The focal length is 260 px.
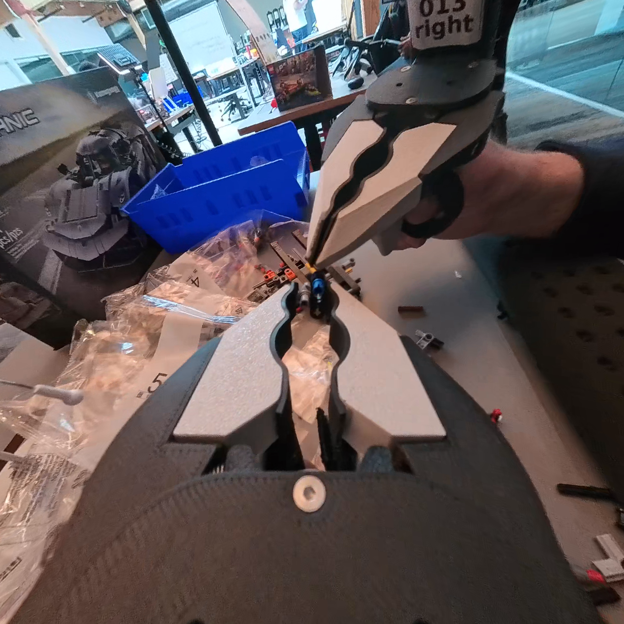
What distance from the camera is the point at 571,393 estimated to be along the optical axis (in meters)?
0.167

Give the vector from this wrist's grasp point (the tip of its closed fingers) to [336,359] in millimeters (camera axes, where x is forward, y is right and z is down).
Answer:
(91, 23, 59)

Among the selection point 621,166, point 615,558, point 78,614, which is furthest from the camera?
point 621,166

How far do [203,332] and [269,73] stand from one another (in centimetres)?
159.0

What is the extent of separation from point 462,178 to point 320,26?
20.286 feet

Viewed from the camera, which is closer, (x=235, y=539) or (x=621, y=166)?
(x=235, y=539)

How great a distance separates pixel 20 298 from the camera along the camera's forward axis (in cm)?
32.8

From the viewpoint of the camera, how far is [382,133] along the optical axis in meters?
0.150

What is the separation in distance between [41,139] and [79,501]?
1.650 feet

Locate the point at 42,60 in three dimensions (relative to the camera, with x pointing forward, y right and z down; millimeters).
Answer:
(4775, -4917, -4585)

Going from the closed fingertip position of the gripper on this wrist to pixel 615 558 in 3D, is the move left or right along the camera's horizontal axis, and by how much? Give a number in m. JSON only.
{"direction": "right", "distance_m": 0.146}

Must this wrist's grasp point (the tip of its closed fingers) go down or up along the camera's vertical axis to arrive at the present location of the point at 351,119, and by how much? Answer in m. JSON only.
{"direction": "up", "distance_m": 0.107}

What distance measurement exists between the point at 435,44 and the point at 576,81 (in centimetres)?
346.4

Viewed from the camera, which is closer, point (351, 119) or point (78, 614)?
point (78, 614)

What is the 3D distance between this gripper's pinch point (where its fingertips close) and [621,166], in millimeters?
254

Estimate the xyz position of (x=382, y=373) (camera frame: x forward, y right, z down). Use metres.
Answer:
(0.079, 0.021, 0.019)

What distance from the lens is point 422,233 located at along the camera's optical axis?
0.601 feet

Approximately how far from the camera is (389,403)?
0.232 feet

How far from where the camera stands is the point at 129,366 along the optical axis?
28.0 centimetres

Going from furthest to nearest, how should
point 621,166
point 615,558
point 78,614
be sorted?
point 621,166
point 615,558
point 78,614

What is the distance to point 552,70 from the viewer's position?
8.331 feet

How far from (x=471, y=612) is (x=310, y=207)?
0.492m

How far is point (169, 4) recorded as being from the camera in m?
4.303

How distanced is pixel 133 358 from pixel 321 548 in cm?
31.5

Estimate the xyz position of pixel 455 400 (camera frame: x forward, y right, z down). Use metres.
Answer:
(0.071, 0.039, 0.024)

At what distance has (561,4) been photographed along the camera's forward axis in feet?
9.458

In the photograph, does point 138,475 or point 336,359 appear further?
point 336,359
